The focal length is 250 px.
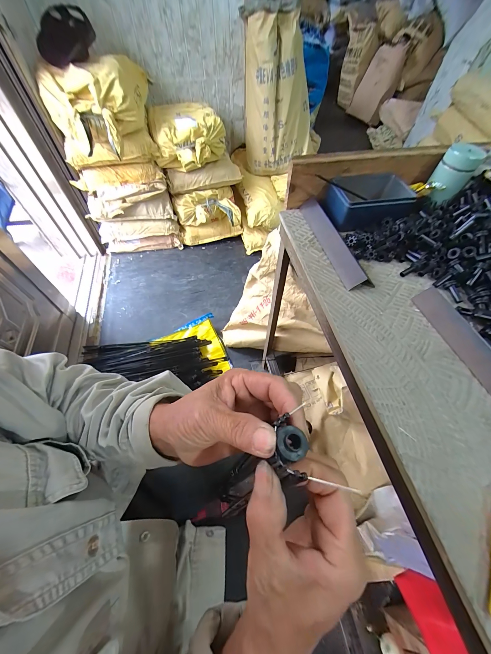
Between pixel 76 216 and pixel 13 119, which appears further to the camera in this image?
pixel 76 216

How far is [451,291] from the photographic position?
42.0cm

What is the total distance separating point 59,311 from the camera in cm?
126.8

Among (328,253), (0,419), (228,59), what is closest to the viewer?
(0,419)

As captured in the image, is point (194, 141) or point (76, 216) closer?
point (194, 141)

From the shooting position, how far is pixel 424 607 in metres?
0.503

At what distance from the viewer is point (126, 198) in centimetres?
142.7

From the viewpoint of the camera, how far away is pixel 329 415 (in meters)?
0.929

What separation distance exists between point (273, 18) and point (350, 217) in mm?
1268

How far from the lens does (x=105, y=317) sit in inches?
55.82

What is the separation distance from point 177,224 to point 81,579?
5.679 ft

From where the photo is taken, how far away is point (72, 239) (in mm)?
1645

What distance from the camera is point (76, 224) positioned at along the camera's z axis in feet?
5.140

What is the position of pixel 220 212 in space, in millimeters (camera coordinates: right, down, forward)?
(-165, -750, 1613)

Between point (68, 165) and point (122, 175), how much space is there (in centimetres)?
25.8

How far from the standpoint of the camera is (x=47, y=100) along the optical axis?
1.126 metres

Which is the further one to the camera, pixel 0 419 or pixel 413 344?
pixel 413 344

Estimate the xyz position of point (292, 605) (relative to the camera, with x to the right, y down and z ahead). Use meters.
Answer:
(0.024, 0.144, 0.127)

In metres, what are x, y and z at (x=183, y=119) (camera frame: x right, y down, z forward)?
(-0.357, -1.198, 1.425)

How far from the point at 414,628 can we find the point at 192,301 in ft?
4.850

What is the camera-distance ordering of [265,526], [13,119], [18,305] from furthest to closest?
[13,119], [18,305], [265,526]

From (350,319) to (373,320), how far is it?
3.4 centimetres

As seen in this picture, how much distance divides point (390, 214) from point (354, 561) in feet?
1.794
